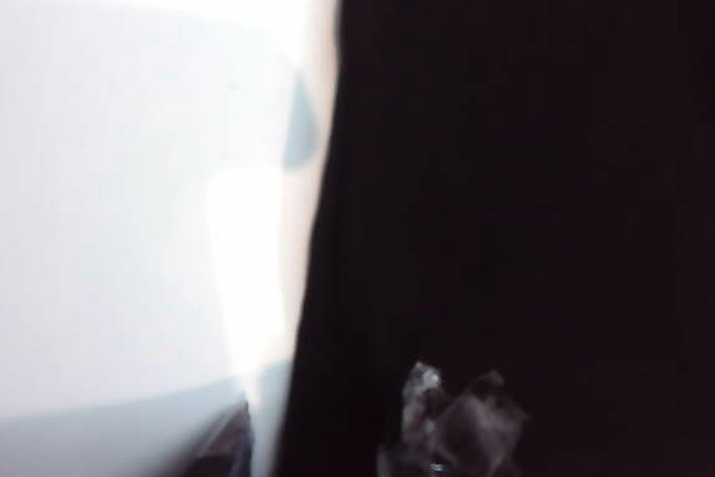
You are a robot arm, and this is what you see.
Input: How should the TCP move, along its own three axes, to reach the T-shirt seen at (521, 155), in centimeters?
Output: 4.4 to the right; 2.6 up; 5.6 forward
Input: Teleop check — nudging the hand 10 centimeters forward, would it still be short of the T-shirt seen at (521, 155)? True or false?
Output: False.
